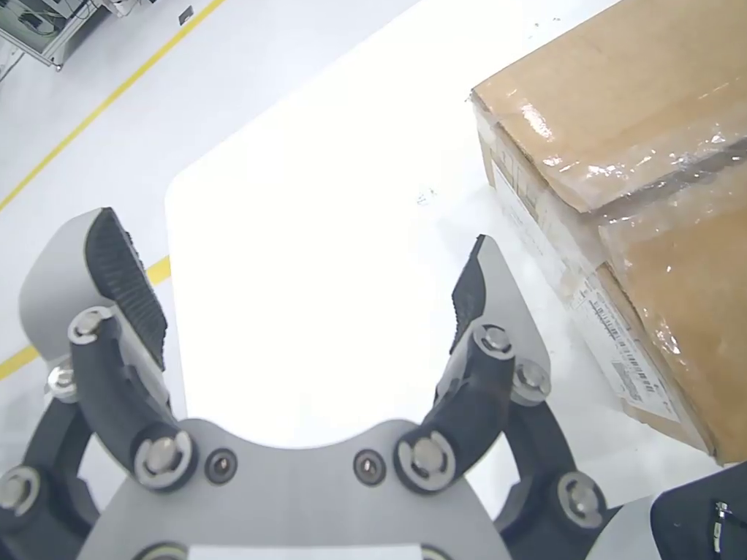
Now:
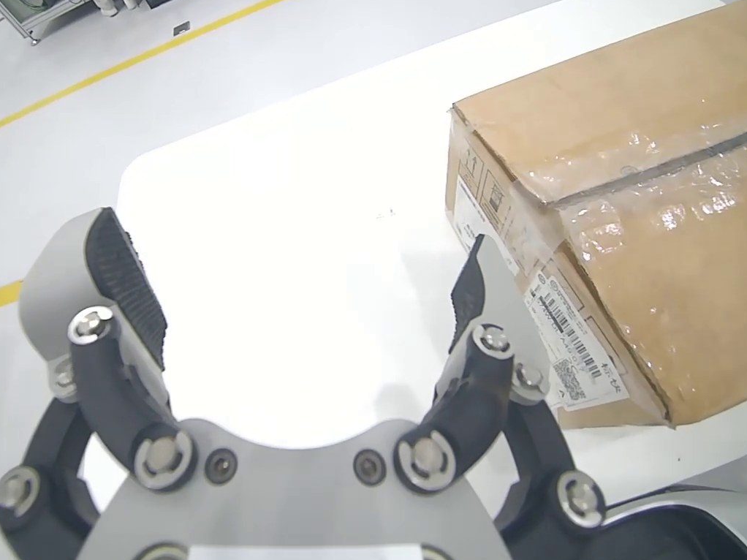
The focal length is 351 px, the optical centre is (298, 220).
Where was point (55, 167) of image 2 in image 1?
[109, 184]
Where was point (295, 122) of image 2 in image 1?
[312, 113]
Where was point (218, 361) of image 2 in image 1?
[285, 373]
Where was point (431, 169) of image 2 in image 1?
[465, 140]
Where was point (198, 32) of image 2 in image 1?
[201, 16]
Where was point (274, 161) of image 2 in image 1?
[299, 161]
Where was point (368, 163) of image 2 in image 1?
[396, 146]
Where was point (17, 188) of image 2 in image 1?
[82, 211]
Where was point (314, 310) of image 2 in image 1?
[366, 314]
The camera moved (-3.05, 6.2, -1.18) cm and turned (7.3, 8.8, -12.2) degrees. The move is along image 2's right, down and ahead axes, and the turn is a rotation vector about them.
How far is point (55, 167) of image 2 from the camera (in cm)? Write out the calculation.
Same point in image 1: (109, 184)
Lens distortion: too large to triangulate
Depth ≈ 175.8 cm
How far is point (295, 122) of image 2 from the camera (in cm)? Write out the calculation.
Same point in image 1: (312, 113)
Lens distortion: small
Without the rotation = (312, 113) rotated by (-7.3, -8.8, 12.2) degrees = (276, 159)
Shift in y = 159 - 122 = 37 px
Pixels from centre = 159 - 220 = -61 px
Depth = (focal length · move down - pixels from centre · move ahead) / shift = (351 · 6.2 - (-61) · (-1.18)) / 37 = (2176.2 - 71.98) / 37 = 2104.22 / 37 = 56.9 cm
